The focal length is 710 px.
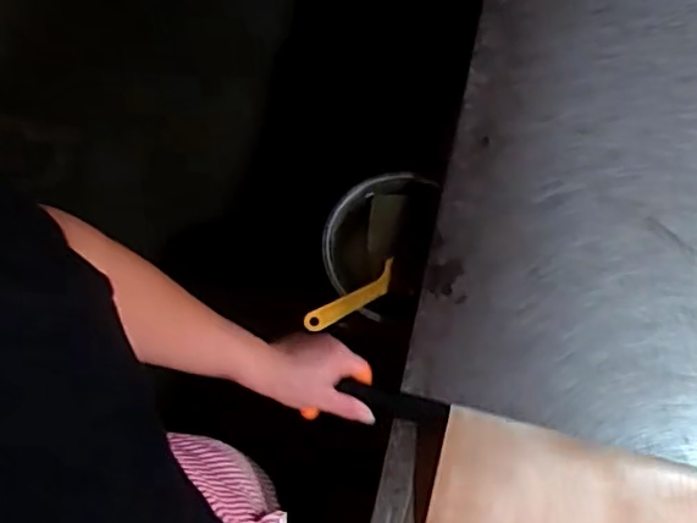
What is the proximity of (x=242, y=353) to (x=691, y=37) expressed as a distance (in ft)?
2.066

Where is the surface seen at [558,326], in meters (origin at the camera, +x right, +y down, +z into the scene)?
(0.207, 0.065, 0.695)

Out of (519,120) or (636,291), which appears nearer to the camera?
(636,291)

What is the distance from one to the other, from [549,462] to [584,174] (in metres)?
0.310

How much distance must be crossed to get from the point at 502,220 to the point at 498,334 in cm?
12.6

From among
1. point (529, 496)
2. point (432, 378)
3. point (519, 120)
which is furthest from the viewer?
point (519, 120)

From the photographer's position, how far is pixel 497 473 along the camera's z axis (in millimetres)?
623

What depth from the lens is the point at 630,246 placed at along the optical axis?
71.2 cm

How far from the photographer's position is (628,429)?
0.654 metres

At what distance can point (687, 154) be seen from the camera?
0.750 metres

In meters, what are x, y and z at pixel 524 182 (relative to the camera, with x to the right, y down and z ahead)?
(0.190, -0.085, 0.763)

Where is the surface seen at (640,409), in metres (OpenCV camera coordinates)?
(0.274, 0.139, 0.660)

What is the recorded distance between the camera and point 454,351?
702 millimetres

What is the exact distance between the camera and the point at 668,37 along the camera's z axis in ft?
2.669

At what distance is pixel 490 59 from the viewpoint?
2.727 ft

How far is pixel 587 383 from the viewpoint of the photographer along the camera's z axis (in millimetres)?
675

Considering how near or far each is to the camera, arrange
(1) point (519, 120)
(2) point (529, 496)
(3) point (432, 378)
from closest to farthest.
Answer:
(2) point (529, 496)
(3) point (432, 378)
(1) point (519, 120)

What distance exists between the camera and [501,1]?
2.828 ft

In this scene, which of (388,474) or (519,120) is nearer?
(388,474)

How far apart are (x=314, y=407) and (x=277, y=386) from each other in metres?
0.044

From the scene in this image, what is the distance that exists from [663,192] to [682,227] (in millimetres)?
44

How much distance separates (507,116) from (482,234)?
0.145m
